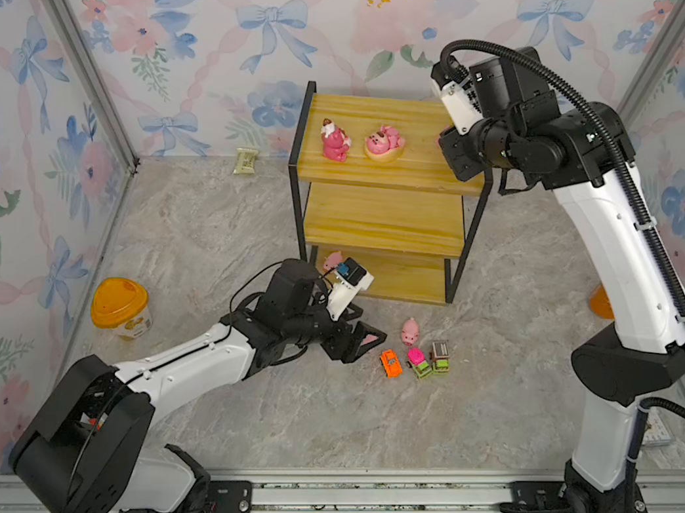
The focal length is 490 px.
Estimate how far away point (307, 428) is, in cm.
83.6
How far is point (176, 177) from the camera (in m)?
1.194
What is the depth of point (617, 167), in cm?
44.3
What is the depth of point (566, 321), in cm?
95.8
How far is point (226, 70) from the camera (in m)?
1.061
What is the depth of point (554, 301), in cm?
98.1
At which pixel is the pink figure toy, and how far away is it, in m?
(336, 143), 0.717 m
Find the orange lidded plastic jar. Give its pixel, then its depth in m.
(120, 304), 0.853 m
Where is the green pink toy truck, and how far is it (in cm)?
(415, 357), 88.0 cm
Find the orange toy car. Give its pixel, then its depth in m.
(391, 365), 0.879 m
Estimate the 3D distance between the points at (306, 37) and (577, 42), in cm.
56.0
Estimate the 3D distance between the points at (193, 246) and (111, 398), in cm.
60.7
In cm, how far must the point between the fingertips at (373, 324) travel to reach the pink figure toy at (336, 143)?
31.8
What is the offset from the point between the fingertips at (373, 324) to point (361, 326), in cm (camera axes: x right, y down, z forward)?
-2.3, -1.8, -8.9
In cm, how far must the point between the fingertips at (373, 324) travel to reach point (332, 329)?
10.7
